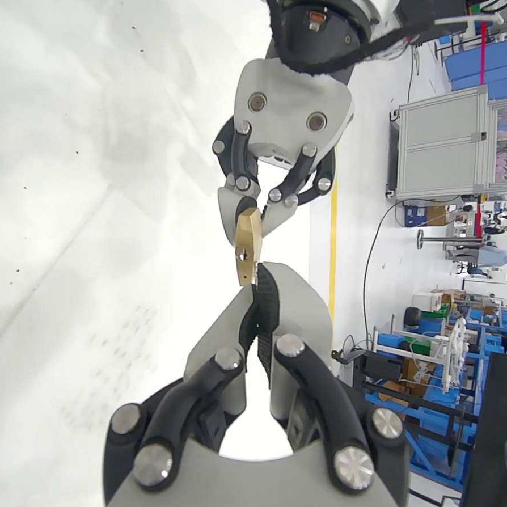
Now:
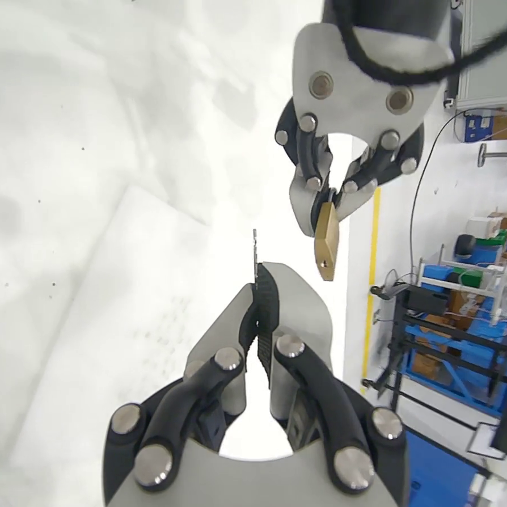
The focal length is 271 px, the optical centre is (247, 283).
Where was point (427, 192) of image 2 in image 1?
[376, 266]
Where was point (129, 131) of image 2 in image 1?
[119, 149]
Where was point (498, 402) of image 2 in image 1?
[459, 473]
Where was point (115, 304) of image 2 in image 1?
[76, 303]
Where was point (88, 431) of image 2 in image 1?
[18, 449]
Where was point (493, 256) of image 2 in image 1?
[438, 327]
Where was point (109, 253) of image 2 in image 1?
[81, 250]
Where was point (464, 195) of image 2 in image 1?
[408, 273]
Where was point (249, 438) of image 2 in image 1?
hidden
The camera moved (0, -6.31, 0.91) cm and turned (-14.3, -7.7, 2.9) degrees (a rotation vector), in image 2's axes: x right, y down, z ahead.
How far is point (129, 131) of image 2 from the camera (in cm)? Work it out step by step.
Same point in image 1: (119, 149)
Lens distortion: too large to triangulate
Estimated depth ≈ 24.6 cm
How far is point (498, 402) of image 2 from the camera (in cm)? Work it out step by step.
Same point in image 1: (459, 473)
Lens distortion: too large to triangulate
Estimated depth ≈ 217.0 cm
